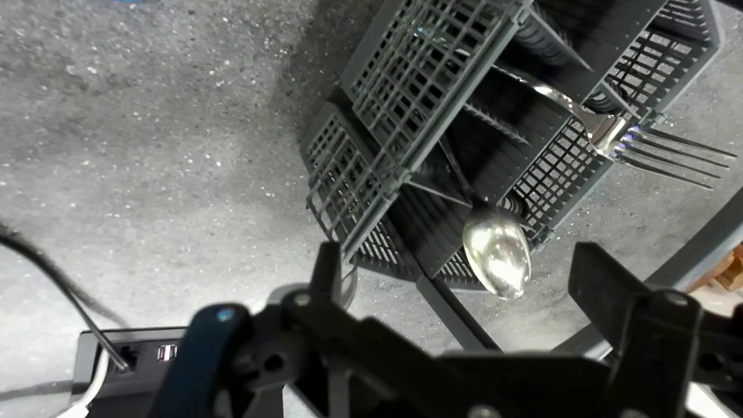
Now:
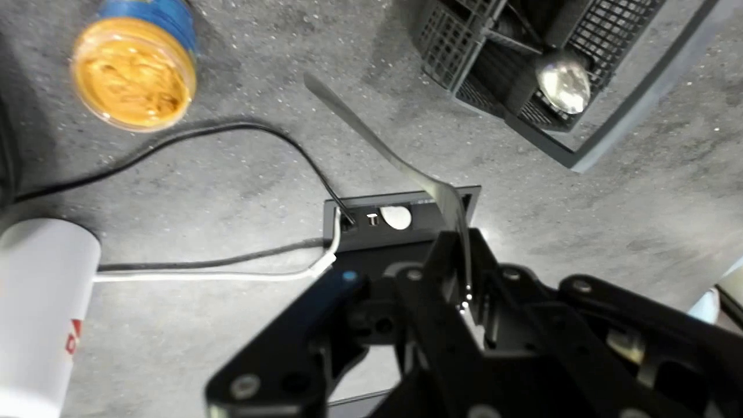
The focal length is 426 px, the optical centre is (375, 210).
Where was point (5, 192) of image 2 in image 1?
out of view
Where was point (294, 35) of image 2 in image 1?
[40, 86]
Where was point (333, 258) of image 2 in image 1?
[87, 408]
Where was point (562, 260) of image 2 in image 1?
hidden
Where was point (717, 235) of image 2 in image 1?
hidden
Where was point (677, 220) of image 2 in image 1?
hidden
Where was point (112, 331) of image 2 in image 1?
out of view
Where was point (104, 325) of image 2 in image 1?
out of view
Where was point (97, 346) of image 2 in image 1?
out of view
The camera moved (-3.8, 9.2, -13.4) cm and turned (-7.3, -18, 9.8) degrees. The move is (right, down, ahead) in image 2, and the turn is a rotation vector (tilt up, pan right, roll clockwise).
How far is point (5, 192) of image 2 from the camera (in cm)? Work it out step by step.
In image 1: out of view, so can't triangulate
Estimated depth: about 39.6 cm
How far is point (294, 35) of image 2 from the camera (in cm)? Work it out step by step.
In image 1: (40, 86)
Lens distortion: small
With the camera's turn undone = (40, 86) rotated by (7.3, 18, -9.8) degrees = (194, 93)
Shift in x = 194 - 294 = -100 px
Pixels from centre = 194 - 375 = -181 px
Depth = (focal length * move right - pixels from centre * move ahead) / shift = (426 * (-3.8) - (-181) * (-13.4)) / (-100) = (-1618.8 - 2425.4) / (-100) = -4044.2 / (-100) = 40.4 cm
